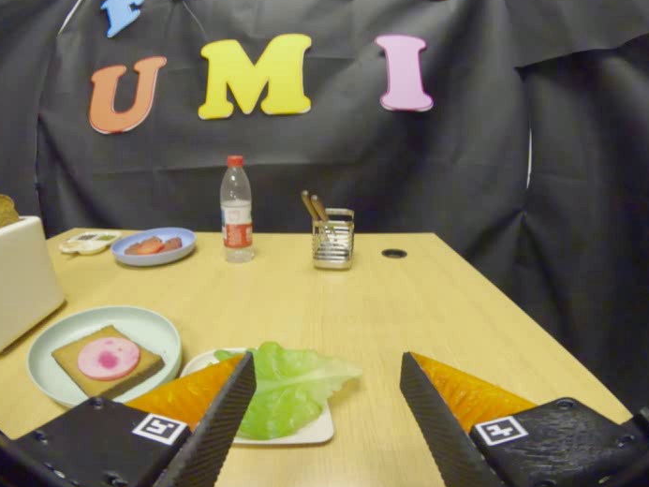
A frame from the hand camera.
camera-nearest of the small flat tray seen at column 89, row 241 and the pink round slice seen at column 108, row 358 = pink round slice
camera-nearest of the wooden table seen at column 380, row 302 and the green lettuce leaf seen at column 287, row 387 = green lettuce leaf
camera-nearest of the small white tray seen at column 306, row 435 and pixel column 560, row 134 = small white tray seen at column 306, row 435
camera-nearest of pixel column 196, row 89 and pixel column 446, row 314 = pixel column 446, row 314
